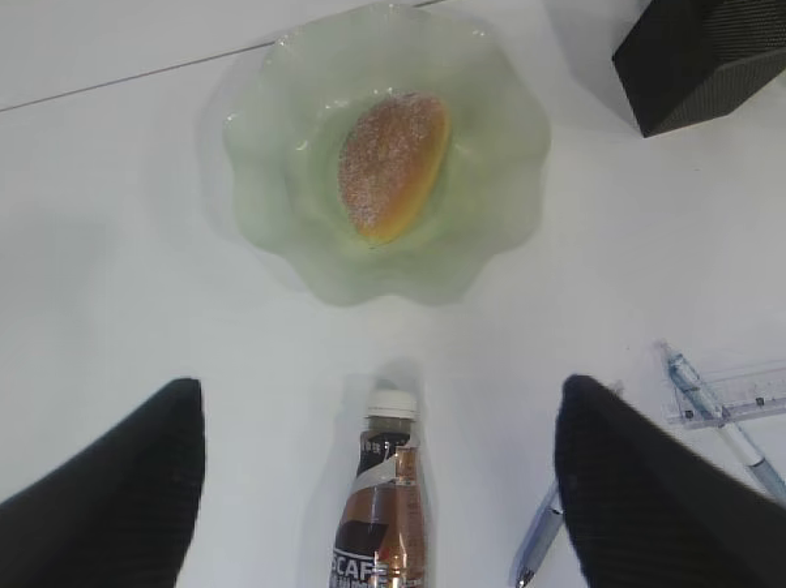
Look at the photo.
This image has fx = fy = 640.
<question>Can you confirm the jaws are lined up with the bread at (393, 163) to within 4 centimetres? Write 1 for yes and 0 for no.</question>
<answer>1</answer>
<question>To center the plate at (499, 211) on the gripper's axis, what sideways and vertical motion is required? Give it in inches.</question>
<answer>right 3.4 inches, down 2.4 inches</answer>
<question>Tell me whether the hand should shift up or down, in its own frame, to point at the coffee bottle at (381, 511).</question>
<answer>down</answer>
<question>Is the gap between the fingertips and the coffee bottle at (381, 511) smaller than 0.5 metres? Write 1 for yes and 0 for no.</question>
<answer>1</answer>
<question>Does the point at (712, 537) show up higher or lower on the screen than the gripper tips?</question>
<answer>lower</answer>
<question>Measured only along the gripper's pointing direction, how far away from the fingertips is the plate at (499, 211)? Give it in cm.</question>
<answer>33.0 centimetres</answer>
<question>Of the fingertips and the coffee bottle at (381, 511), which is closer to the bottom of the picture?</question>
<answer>the coffee bottle at (381, 511)</answer>
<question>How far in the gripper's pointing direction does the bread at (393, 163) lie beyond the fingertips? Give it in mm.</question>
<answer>306 millimetres</answer>
